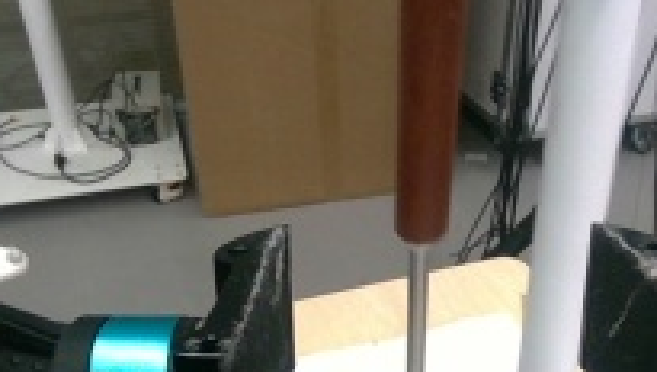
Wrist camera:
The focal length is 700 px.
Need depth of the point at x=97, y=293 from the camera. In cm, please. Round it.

174

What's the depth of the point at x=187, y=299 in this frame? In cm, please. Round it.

170

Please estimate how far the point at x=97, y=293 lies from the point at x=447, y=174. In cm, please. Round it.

167

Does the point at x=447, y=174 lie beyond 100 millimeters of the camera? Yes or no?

Yes.

